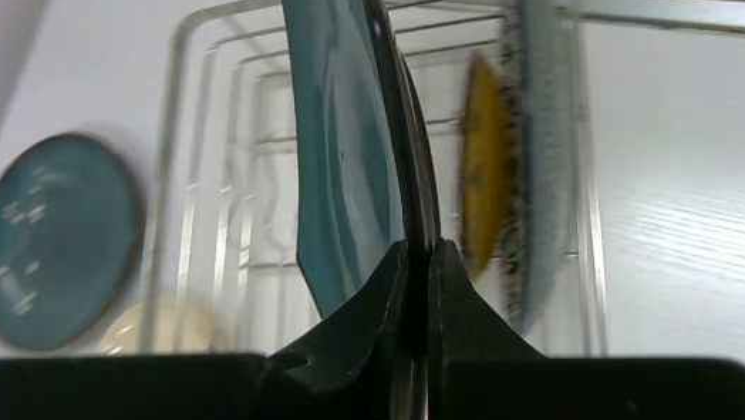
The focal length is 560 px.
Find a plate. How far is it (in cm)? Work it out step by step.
Location: (64, 208)
Opposite edges: (65, 134), (65, 343)
Span in pixels = 343 − 134 = 209 px
Real span ≈ 21.6 cm
Distance from the camera = focal length × real span ÷ span in pixels = 560 × 21.6 ÷ 209 = 57.9 cm
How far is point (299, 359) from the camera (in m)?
0.07
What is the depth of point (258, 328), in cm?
48.1
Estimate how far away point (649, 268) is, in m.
0.39
